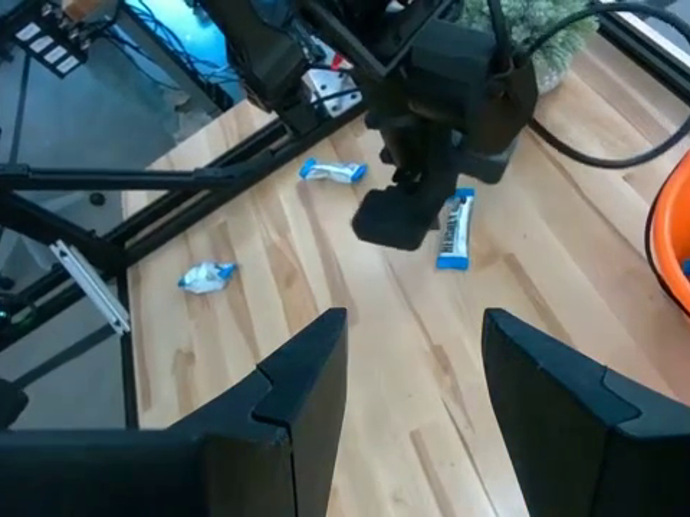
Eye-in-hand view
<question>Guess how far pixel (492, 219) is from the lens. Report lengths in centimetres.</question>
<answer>About 49.7 cm</answer>
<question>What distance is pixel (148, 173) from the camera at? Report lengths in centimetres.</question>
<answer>About 64.2 cm</answer>
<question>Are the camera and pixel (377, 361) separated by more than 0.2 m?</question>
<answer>Yep</answer>
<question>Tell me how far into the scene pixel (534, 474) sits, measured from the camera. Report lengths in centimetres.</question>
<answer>About 8.0 cm</answer>
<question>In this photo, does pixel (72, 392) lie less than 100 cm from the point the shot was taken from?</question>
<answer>Yep</answer>
